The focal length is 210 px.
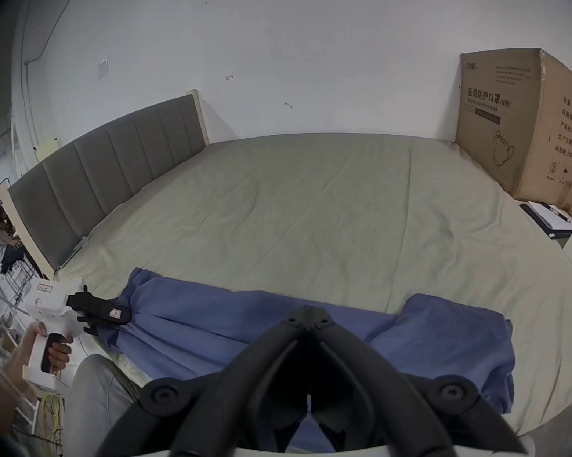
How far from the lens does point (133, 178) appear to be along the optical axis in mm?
794

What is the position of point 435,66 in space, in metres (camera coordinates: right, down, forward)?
(0.712, -0.793, 0.627)

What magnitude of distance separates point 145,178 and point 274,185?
71.3cm

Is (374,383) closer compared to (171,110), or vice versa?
(374,383)

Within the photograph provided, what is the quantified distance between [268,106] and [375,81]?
0.593m

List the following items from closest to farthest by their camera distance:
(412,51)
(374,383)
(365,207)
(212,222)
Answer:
(374,383), (365,207), (212,222), (412,51)

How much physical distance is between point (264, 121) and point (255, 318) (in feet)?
3.705

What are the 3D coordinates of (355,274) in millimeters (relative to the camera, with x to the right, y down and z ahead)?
(108, 74, 313)

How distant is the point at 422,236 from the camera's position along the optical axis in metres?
0.347

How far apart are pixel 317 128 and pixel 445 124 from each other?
71.5 centimetres

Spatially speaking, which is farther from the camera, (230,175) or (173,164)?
(173,164)

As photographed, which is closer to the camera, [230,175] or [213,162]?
[230,175]

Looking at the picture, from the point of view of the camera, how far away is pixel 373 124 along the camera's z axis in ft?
3.089

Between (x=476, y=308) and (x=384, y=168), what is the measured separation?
1.670 ft

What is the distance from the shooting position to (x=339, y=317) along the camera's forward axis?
25.4 centimetres

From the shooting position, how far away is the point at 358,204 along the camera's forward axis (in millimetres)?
460

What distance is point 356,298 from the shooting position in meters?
0.281

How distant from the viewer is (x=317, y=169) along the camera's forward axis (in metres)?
0.643

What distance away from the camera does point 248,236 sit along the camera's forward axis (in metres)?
0.430

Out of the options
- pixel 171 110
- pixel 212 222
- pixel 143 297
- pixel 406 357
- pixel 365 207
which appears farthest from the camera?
pixel 171 110

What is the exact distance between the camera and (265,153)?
2.832 ft

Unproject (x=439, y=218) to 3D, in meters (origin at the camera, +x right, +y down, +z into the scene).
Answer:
(0.336, -0.021, 0.376)

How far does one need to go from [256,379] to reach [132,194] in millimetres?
1047
